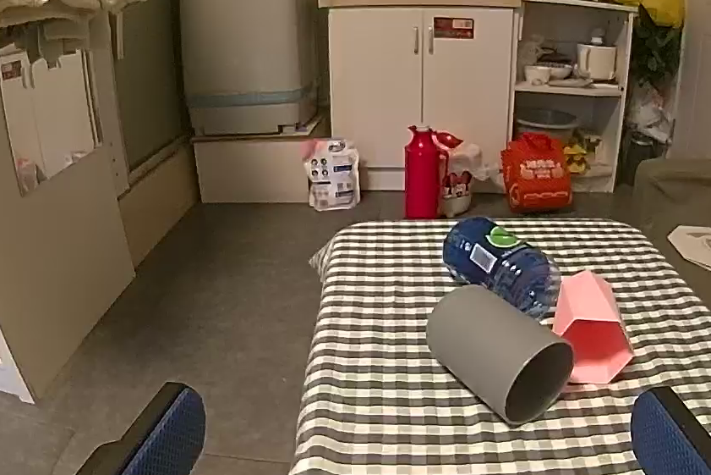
Operator: For a person facing the camera, which one is on their right, the pink hexagonal cup seen at x=587, y=320 or the red flask?
Robot: the red flask
Operator: Trimming one side off the image so that the grey cup seen at x=512, y=362 stays in, which side goes, the right or left?
Robot: left
Operator: Looking at this photo, which side of the pink hexagonal cup seen at x=587, y=320 holds the red flask, right or left?
Robot: left
Operator: If you rotated this photo by 180 degrees, would the grey cup seen at x=512, y=362 be the higher of the two, compared with the red flask?
Robot: yes
Operator: Assuming grippers parked at each side edge of the image and the closer one picks things up, will the left gripper pick up the grey cup seen at x=512, y=362?
Robot: no
Operator: If a horizontal line swept down the image from its top edge, which would it touch first, the red flask or the pink hexagonal cup seen at x=587, y=320?
Robot: the red flask
